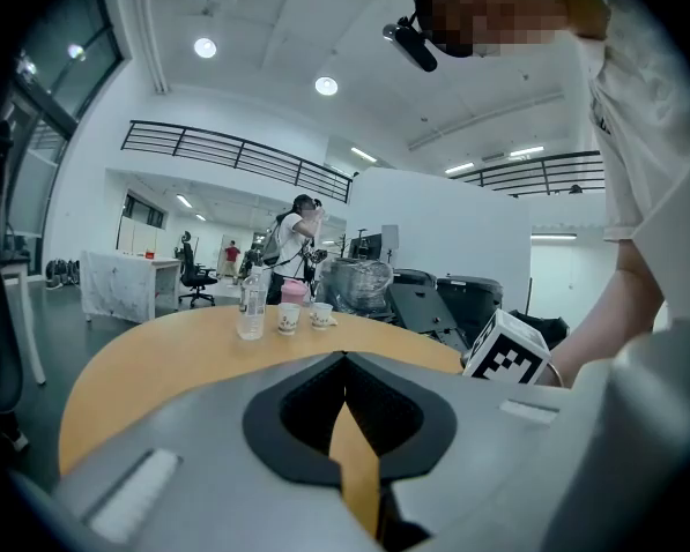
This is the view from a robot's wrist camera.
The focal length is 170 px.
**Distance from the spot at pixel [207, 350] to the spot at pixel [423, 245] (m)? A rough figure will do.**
2.78 metres

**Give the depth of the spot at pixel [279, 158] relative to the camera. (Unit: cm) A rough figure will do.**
362 centimetres

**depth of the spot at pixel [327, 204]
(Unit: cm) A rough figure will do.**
444 centimetres

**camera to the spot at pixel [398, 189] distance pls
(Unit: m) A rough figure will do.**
3.15 metres

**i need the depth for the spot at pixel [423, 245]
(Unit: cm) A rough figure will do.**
255 centimetres

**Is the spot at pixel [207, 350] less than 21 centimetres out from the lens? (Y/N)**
N

